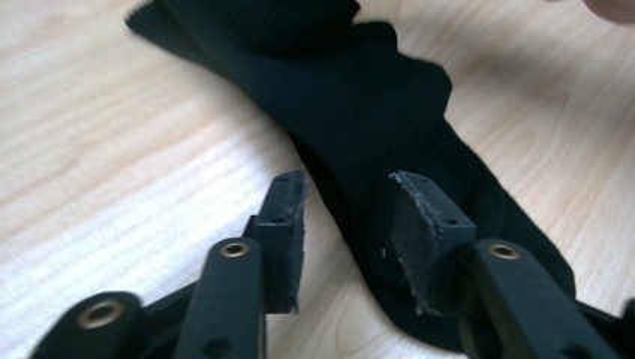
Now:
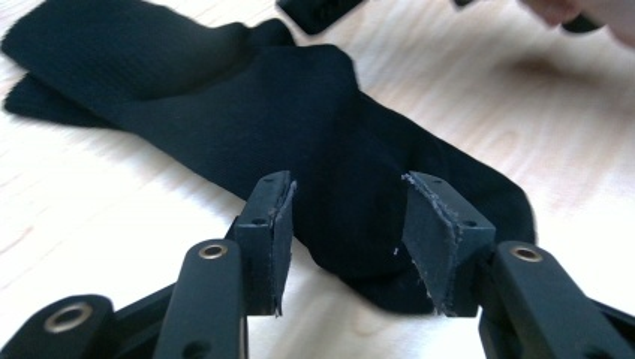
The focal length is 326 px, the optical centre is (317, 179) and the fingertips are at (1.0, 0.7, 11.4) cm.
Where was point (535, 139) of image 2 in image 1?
[550, 142]
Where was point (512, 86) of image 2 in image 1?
[537, 89]
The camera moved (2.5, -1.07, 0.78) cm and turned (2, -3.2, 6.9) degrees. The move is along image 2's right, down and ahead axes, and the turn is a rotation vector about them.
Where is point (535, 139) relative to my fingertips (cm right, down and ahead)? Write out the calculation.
Same point in image 1: (550, 142)
Lens distortion: small
With the camera's turn undone = (550, 142) rotated by (-2, 3.2, -6.9) degrees = (572, 122)
Parallax in x = 572 - 535 = 37 px
Pixels from centre = 572 - 317 = 255 px
Depth = (focal length * move right - pixels from centre * move ahead) / parallax = (326 * 2.5 - 255 * 0.78) / 37 = (815 - 198.9) / 37 = 616.1 / 37 = 16.7 cm
Right of the camera = (x - centre x) * depth / focal length = (535 - 317) * 16.7 / 326 = 11.2 cm
Down from the camera = (y - centre y) * depth / focal length = (139 - 179) * 16.7 / 326 = -2.0 cm
From the fingertips = (right, down, depth) - fingertips = (11.2, -2.0, 16.7) - (1.0, 0.7, 11.4) = (10.2, -2.7, 5.3) cm
Between the fingers? no
